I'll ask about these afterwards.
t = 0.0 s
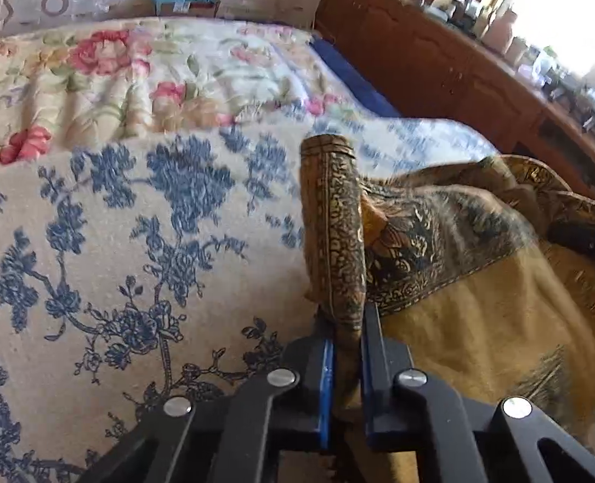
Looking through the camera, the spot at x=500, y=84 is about 998mm away.
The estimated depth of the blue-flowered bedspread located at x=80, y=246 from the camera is 142mm.
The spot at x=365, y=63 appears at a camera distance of 1568mm.
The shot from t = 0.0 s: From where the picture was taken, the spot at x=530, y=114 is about 935mm away.
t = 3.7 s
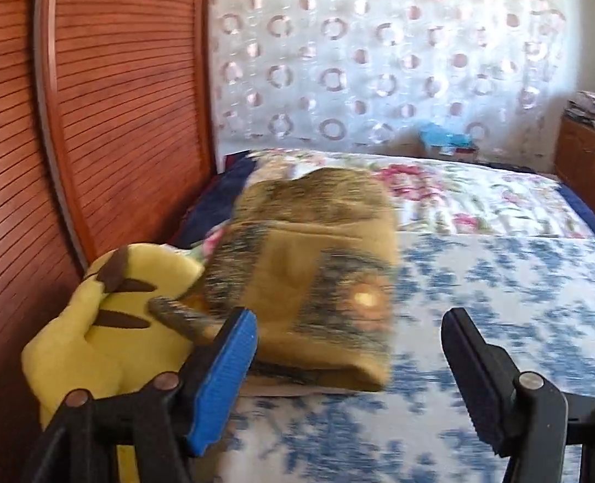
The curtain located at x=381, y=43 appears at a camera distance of 1662mm.
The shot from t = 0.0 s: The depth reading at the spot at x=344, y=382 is 97mm.
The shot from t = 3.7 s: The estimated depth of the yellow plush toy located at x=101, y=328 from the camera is 386mm.
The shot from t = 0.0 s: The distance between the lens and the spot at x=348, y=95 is 901mm.
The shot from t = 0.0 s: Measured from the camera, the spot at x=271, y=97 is 769mm away.
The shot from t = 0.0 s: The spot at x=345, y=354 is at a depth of 98mm.
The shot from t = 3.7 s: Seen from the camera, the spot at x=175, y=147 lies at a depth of 965mm.
